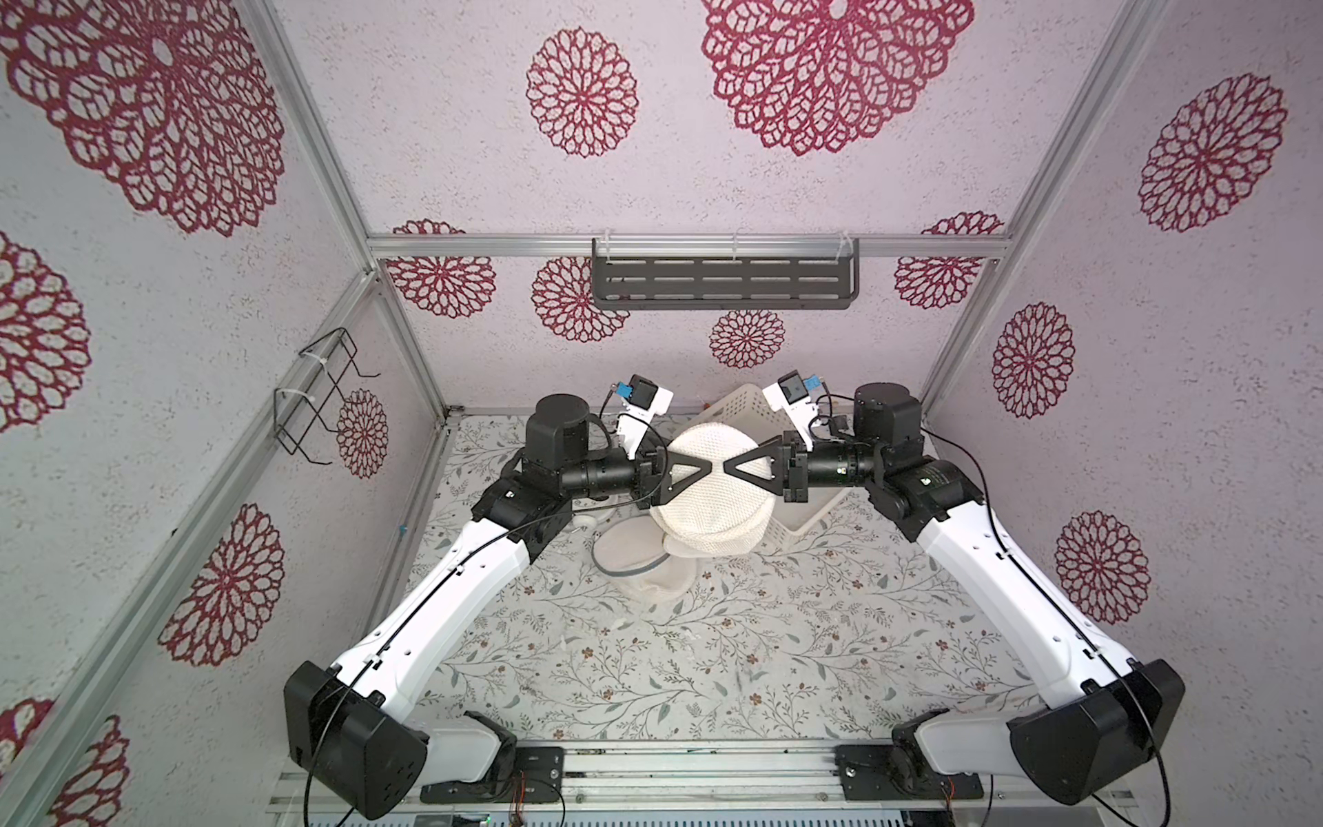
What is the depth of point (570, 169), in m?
0.87
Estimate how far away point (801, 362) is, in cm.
120.1
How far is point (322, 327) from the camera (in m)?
0.84
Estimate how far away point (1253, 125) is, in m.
0.58
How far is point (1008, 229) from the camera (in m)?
0.94
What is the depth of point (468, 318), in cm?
108.9
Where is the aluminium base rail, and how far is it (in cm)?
(761, 781), 75.6 cm
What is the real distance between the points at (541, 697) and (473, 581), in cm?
45.1
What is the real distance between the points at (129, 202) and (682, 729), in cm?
94.5
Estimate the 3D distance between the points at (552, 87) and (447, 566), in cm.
73.0
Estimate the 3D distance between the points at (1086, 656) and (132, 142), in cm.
103.9
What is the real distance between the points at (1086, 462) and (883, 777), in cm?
58.4
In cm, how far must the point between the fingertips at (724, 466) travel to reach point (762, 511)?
7.5
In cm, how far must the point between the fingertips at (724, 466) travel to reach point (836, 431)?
14.2
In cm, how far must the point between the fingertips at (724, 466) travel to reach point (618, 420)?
15.4
